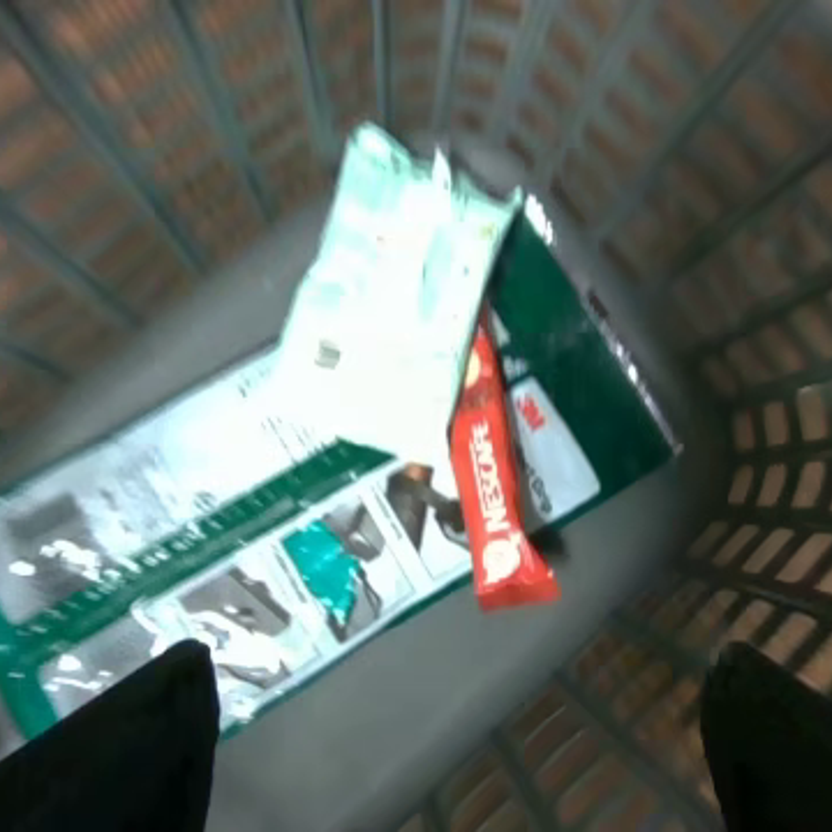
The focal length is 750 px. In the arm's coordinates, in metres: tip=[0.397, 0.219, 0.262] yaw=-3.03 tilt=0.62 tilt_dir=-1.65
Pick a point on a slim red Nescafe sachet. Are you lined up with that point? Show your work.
Slim red Nescafe sachet: at (514, 581)
Spot straight below the gripper: (382, 574)
Gap right in the picture ≈ 0.053 m
Gap up in the picture ≈ -0.001 m
Picture right, in the arm's axes = (cos(yaw), sin(yaw)) = (cos(-3.03), sin(-3.03)) = (-0.994, -0.111)
Picture up, in the arm's axes = (-sin(yaw), cos(yaw)) = (0.111, -0.994)
Move = gap right · picture right + gap up · picture up = 0.053 · (-0.994, -0.111) + (-0.001) · (0.111, -0.994) = (-0.053, -0.005) m
Target = tip + move = (0.397, 0.219) + (-0.053, -0.005) = (0.344, 0.214) m
Length of the move = √((-0.053)² + (-0.005)²) = 0.053 m
Lined up (within 0.02 m)? 0.053 ≥ 0.02, so no
